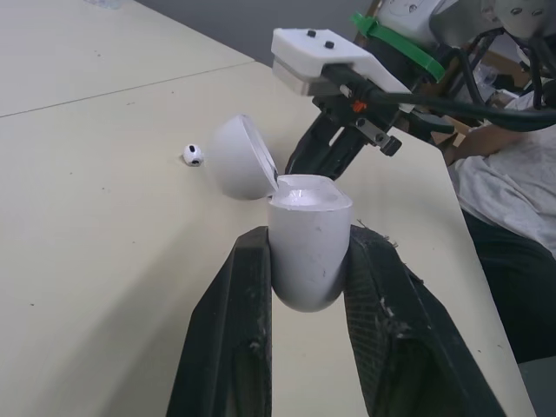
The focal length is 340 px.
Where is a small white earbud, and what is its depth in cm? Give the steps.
Location: (194, 158)
Opposite edges: (193, 144), (193, 166)
Span in the image = 166 - 144 = 22 px
Physical span ≈ 1.8 cm
Distance from the camera = focal length * physical span / span in the image = 340 * 1.8 / 22 = 27.8 cm
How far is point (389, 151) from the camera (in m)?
0.24
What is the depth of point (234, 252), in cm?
7.8
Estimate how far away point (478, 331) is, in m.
0.25
